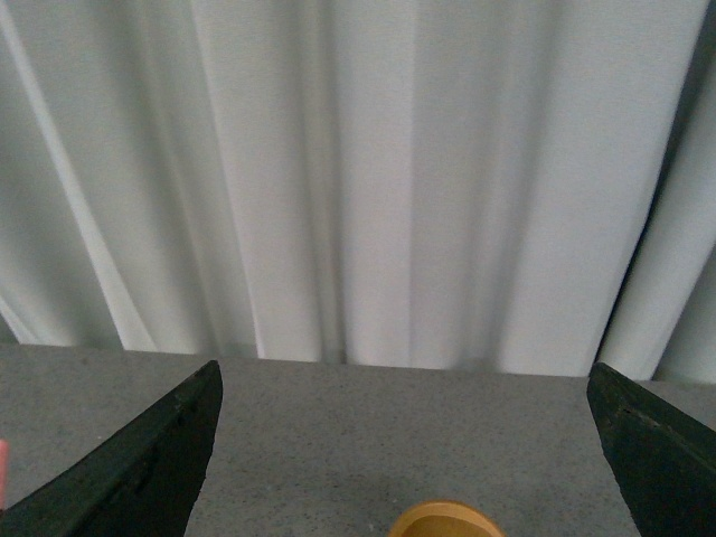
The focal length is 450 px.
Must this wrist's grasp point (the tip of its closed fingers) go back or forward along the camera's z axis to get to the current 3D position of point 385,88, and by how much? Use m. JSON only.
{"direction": "forward", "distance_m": 0.279}

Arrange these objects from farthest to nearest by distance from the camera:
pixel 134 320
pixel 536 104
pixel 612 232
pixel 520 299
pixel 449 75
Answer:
pixel 134 320 → pixel 520 299 → pixel 612 232 → pixel 536 104 → pixel 449 75

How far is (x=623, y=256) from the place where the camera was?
0.466 metres

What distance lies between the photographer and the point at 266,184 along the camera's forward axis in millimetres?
444

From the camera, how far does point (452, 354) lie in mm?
581

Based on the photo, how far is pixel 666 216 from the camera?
1.458 feet

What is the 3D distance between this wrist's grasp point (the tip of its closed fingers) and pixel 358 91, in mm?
349

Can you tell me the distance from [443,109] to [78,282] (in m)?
0.523

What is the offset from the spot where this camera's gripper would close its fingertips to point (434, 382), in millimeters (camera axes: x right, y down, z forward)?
(87, 113, 458)

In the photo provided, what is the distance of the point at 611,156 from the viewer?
0.397m

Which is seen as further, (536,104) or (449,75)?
(536,104)

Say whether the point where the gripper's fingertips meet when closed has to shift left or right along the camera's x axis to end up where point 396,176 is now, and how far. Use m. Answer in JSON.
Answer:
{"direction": "right", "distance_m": 0.028}

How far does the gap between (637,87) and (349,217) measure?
0.921 feet

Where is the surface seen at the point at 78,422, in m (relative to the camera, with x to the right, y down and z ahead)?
(-0.327, 0.173, 0.516)

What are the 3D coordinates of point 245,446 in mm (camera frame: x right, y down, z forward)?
(-123, 188, 483)

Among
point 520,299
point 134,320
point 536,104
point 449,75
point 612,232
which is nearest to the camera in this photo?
point 449,75

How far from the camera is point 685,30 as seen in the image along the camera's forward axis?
34.1cm

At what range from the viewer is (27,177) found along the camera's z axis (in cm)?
49.5

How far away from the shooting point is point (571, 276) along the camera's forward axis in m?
0.477

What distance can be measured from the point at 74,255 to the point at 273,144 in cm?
33.6

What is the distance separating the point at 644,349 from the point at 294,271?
16.80 inches

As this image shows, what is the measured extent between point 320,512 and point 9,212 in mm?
476

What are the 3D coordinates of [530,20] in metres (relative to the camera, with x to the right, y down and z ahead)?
(0.144, -0.213, 0.370)

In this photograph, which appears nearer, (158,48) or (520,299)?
(158,48)

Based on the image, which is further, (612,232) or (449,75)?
(612,232)

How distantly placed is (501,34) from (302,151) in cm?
20.9

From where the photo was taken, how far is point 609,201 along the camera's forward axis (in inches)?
16.59
